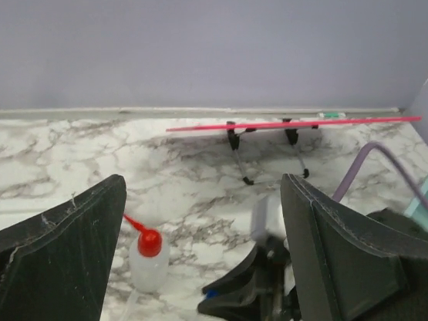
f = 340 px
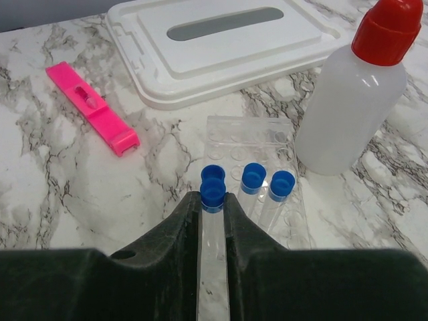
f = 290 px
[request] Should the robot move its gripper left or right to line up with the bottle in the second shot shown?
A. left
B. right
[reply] B
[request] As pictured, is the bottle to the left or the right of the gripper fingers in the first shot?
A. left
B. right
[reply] A
